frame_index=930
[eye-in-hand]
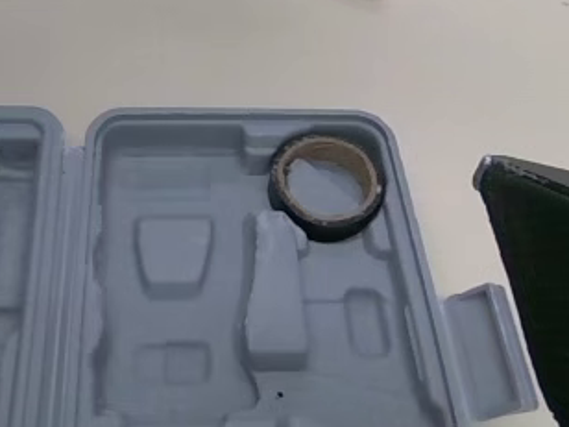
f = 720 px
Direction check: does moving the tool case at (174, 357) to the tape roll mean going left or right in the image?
right

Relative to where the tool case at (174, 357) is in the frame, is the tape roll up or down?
up

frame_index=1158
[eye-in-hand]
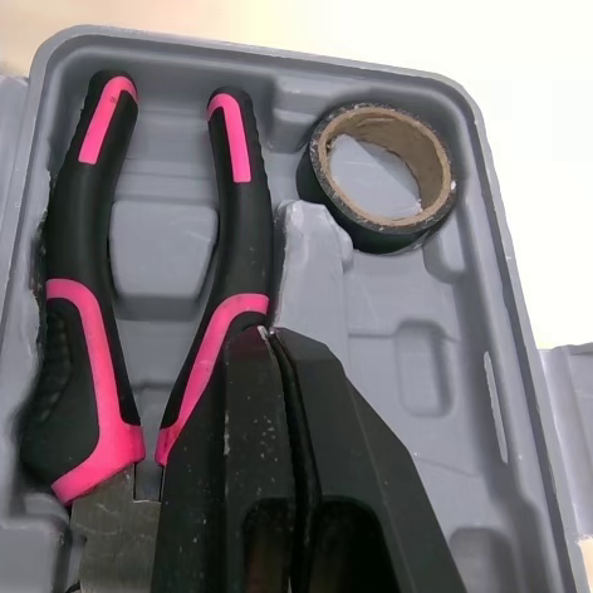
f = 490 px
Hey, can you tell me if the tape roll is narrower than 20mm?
no

